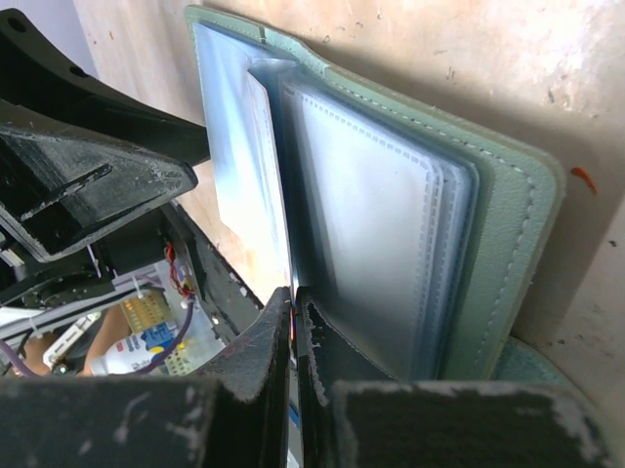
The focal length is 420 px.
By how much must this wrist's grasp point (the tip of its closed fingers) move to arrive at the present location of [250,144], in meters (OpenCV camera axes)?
(-0.016, -0.053, 0.002)

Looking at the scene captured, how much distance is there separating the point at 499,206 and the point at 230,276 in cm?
23.8

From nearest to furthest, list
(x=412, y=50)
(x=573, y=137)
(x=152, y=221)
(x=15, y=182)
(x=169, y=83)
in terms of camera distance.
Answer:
(x=573, y=137), (x=412, y=50), (x=15, y=182), (x=169, y=83), (x=152, y=221)

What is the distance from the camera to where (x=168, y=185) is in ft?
0.586

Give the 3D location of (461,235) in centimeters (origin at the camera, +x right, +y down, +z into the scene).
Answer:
(2.7, 0.0, 7.6)

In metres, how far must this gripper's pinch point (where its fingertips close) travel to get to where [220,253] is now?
0.170

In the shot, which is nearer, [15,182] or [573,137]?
[573,137]

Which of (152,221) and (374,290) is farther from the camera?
(152,221)

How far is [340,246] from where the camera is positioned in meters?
0.114

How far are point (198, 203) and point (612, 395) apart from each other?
0.274 m

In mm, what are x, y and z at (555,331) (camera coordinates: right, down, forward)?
(44, 18, 77)

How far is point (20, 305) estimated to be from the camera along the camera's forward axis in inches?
14.05

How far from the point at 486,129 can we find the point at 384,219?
0.029 metres

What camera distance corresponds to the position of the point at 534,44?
62 millimetres

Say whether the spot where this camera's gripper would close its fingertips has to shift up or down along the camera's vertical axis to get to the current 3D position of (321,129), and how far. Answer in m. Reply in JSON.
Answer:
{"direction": "up", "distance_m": 0.047}

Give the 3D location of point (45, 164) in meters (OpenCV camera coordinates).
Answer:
(-0.114, -0.030, 0.177)

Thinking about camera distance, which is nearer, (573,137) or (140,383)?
(140,383)

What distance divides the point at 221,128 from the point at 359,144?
97 mm

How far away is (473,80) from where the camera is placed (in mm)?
74

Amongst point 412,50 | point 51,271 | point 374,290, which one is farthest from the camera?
point 51,271

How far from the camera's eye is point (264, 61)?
11.9 centimetres

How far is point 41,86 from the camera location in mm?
200

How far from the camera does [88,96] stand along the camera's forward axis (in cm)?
20.0

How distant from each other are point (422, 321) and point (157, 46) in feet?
0.769

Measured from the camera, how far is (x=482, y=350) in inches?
3.26

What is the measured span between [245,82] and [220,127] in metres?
0.040

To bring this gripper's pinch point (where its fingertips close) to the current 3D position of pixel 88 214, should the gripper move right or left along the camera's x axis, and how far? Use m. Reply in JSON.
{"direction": "left", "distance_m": 0.097}
